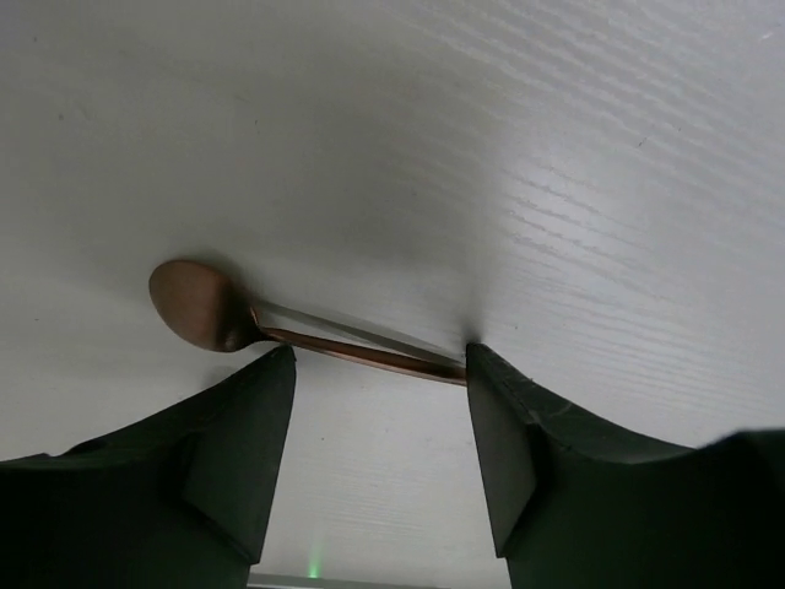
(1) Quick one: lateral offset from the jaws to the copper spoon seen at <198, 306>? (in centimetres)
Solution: In the left-right direction, the copper spoon seen at <198, 306> is displaced from the claw by 4.5 cm left.
